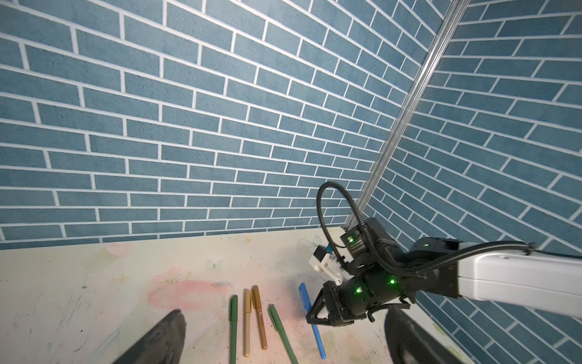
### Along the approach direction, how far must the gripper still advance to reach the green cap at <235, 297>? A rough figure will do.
about 28 centimeters

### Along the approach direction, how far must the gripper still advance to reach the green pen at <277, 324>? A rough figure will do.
about 23 centimeters

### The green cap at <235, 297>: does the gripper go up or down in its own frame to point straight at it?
down

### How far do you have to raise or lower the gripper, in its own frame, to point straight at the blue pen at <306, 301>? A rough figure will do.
down: 33 centimeters

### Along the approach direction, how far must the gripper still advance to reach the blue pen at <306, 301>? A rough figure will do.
about 27 centimeters

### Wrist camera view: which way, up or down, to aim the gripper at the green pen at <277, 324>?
down

